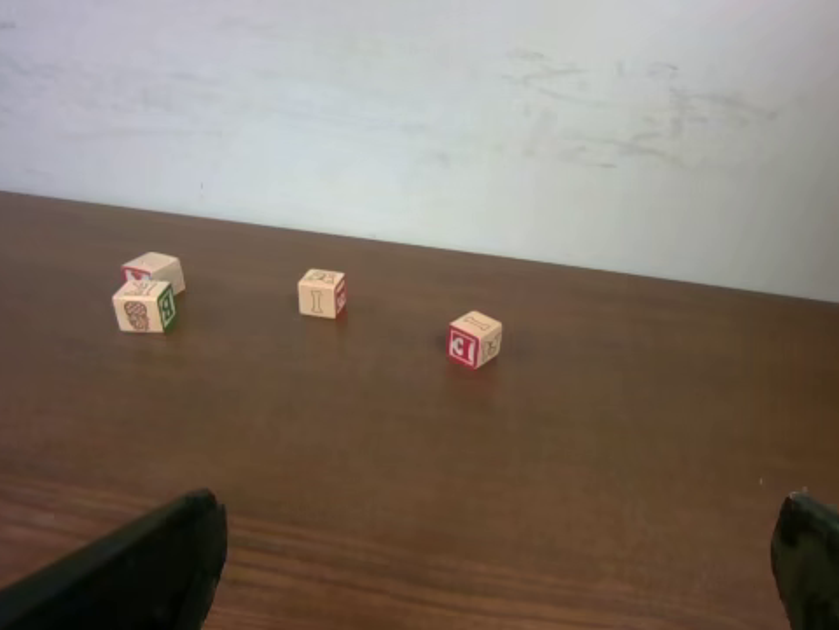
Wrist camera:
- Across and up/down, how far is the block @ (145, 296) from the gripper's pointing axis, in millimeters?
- 262 mm left / 91 mm down
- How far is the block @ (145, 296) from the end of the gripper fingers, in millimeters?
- 417 mm
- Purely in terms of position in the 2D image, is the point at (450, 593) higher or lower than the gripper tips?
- lower
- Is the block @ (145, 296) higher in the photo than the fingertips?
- yes
